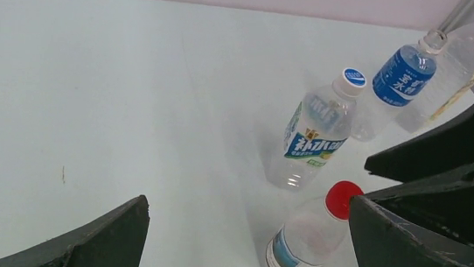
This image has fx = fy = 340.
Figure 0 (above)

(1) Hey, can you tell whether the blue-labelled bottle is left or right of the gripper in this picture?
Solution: right
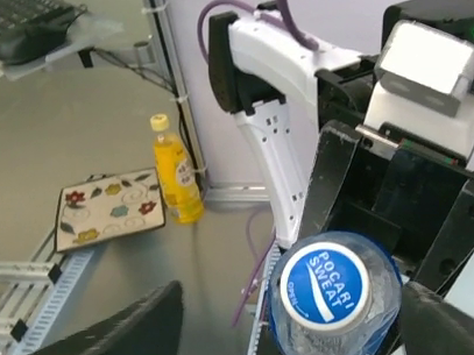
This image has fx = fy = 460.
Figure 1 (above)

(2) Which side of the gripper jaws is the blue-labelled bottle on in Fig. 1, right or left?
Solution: right
